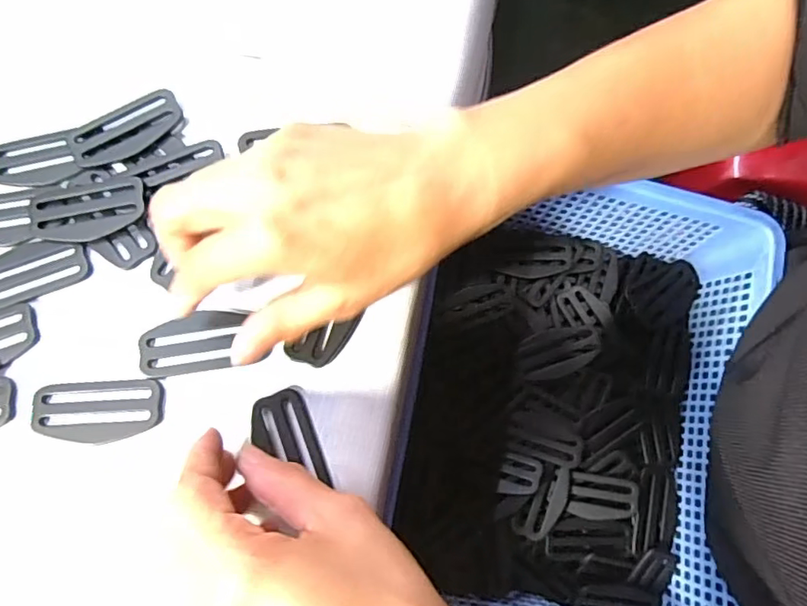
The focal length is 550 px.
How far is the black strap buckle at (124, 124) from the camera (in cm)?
28.8
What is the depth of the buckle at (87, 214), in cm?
27.6
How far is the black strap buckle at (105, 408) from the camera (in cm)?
25.7
